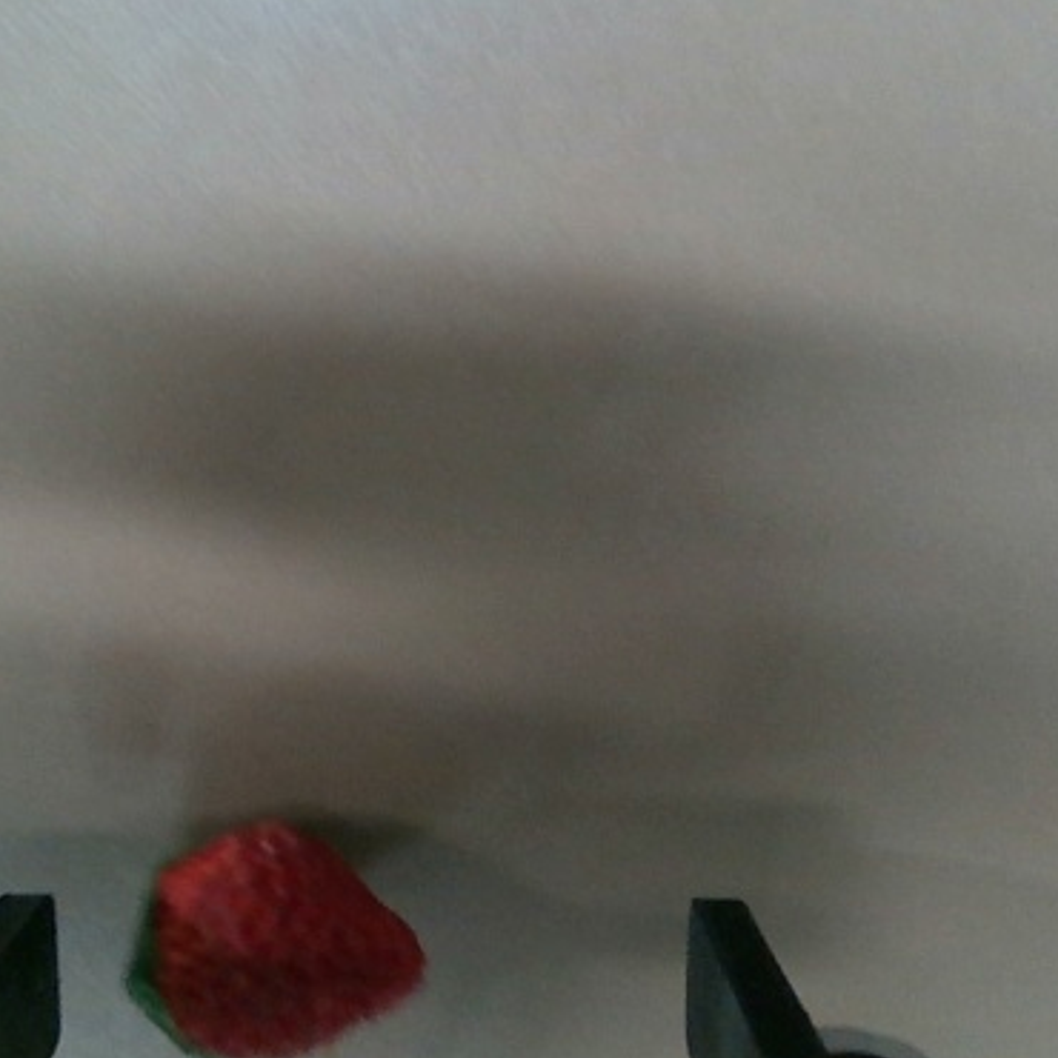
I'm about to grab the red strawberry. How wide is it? about 30 mm
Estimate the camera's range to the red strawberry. about 138 mm
